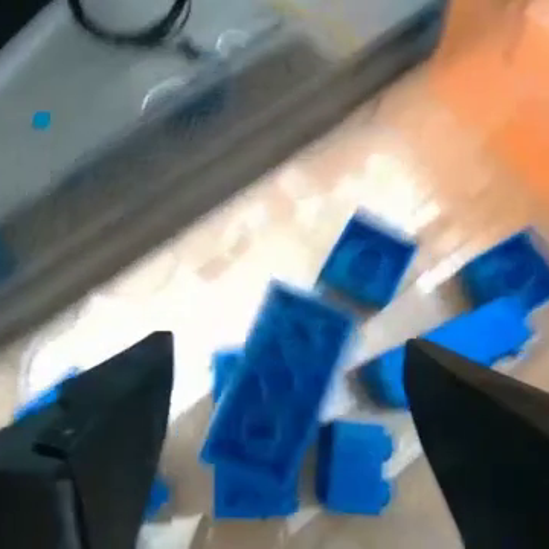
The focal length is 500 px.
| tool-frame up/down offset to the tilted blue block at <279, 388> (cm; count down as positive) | 4.8 |
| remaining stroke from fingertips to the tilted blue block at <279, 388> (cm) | 6.6 |
